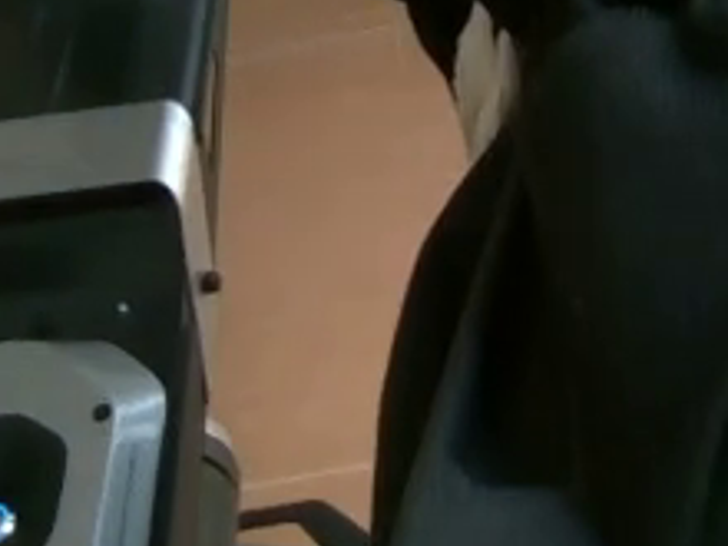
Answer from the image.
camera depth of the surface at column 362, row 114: 164 cm
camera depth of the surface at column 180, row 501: 42 cm
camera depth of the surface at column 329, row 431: 132 cm
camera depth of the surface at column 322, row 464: 130 cm
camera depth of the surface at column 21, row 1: 55 cm
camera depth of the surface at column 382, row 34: 175 cm
